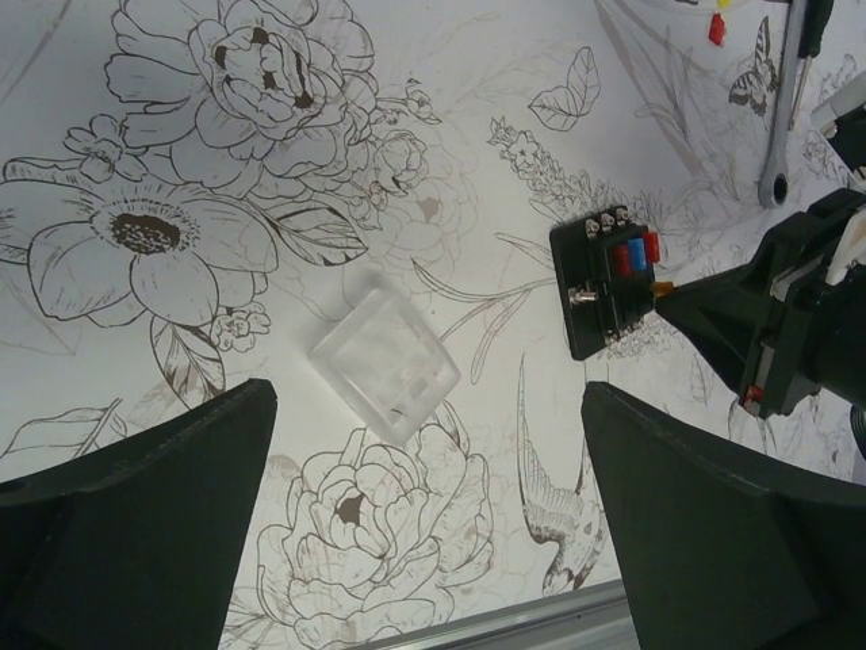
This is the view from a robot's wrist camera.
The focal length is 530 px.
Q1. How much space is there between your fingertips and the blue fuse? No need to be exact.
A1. About 226 millimeters

